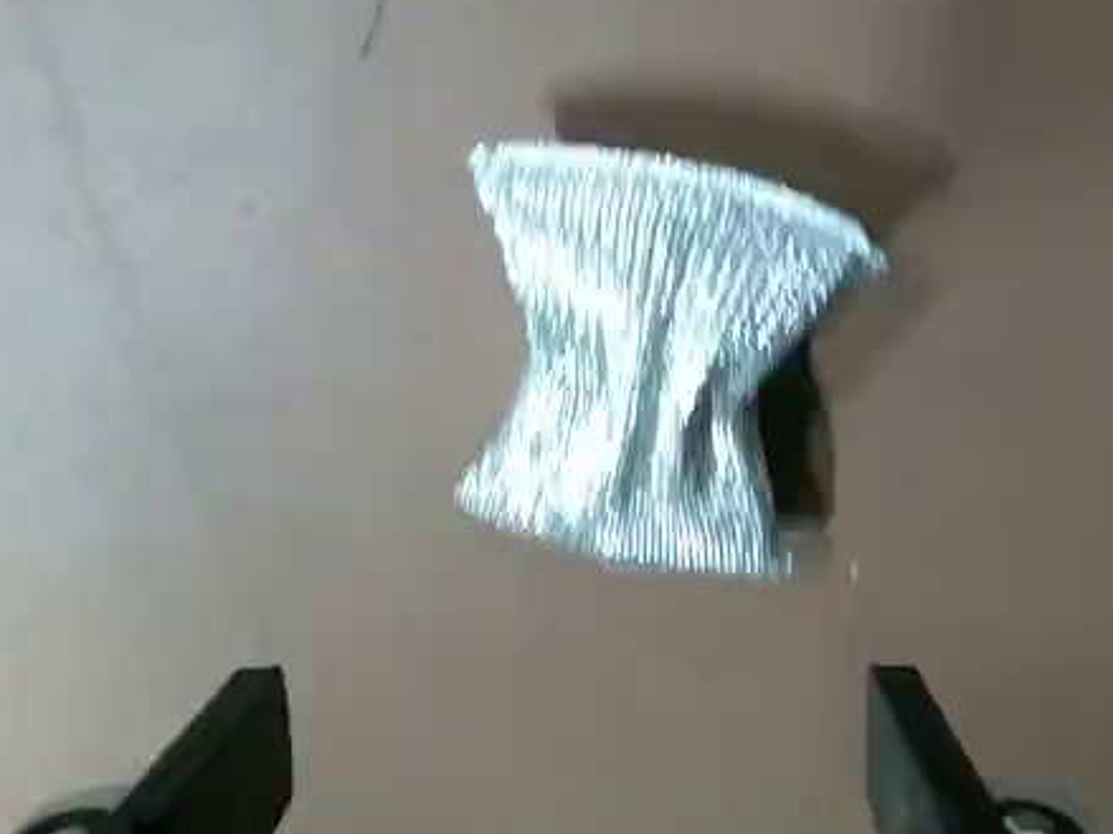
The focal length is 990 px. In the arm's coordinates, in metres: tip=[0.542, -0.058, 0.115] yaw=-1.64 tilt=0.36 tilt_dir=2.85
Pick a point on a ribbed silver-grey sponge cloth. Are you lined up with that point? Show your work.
Ribbed silver-grey sponge cloth: pixel (650, 356)
Spot straight below the gripper: (632, 403)
Gap right in the picture ≈ 0.004 m
Gap up in the picture ≈ 0.012 m
Picture right, in the arm's axes = (cos(yaw), sin(yaw)) = (cos(-1.64), sin(-1.64)) = (-0.069, -0.998)
Picture up, in the arm's axes = (-sin(yaw), cos(yaw)) = (0.998, -0.069)
Move = gap right * picture right + gap up * picture up = 0.004 * (-0.069, -0.998) + 0.012 * (0.998, -0.069) = (0.012, -0.005) m
New position = tip + move = (0.542, -0.058) + (0.012, -0.005) = (0.554, -0.063) m
Distance to move = sqrt(0.012^2 + (-0.005)^2) = 0.013 m
Lined up (within 0.02 m)? 0.013 < 0.02, so yes
